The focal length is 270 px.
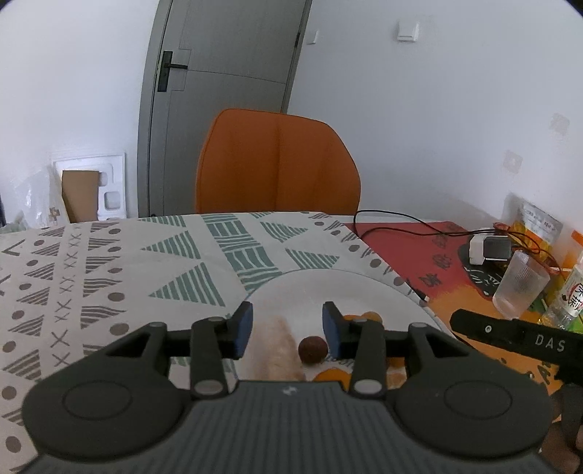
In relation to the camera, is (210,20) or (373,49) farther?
(210,20)

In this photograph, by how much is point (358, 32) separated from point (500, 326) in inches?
52.60

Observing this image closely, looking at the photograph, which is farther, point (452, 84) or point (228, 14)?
point (228, 14)

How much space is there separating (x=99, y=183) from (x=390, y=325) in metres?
1.590

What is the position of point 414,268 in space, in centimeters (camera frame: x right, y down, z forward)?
(21.4, 4.1, 42.8)

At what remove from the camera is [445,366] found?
0.201 ft

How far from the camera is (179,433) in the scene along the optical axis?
42mm

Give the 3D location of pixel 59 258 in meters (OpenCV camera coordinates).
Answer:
(-0.290, 0.018, 0.252)

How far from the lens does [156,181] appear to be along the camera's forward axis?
142.9 centimetres

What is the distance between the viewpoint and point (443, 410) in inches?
1.79

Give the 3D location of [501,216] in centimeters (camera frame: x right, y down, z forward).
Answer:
(60.8, -8.1, 59.9)

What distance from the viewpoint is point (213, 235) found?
371mm

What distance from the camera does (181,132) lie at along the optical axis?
135.2cm

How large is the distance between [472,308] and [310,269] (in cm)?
29.4

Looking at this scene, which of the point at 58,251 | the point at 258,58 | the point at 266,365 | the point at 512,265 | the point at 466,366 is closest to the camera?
the point at 466,366

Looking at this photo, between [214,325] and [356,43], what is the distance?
134.9 cm

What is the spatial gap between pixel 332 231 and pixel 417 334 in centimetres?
36.9

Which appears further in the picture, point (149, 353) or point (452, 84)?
point (452, 84)

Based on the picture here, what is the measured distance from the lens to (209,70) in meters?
1.226

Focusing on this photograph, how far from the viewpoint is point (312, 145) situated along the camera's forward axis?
73.7 centimetres

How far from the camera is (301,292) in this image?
267 mm

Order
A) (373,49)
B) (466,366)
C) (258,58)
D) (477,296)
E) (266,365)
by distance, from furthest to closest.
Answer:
(258,58) > (373,49) > (477,296) > (266,365) > (466,366)

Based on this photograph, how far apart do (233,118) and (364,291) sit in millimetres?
534
